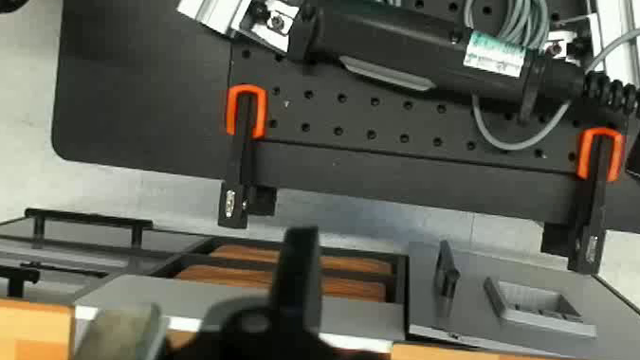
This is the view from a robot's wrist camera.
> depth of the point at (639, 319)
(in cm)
The depth of the point at (639, 319) is 89 centimeters.
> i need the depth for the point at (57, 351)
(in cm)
The point at (57, 351) appears at a camera distance of 77 centimeters.
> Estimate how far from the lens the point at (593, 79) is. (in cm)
The z-distance from the camera to the point at (593, 79) is 45 centimeters.
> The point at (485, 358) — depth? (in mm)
Relative to the camera, the point at (485, 358) sits at a depth of 686 millimeters.
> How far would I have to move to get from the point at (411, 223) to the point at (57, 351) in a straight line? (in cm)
Measured in 3D, the distance from the point at (411, 223) to the point at (57, 351) is 71 centimeters.
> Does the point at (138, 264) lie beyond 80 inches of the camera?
no
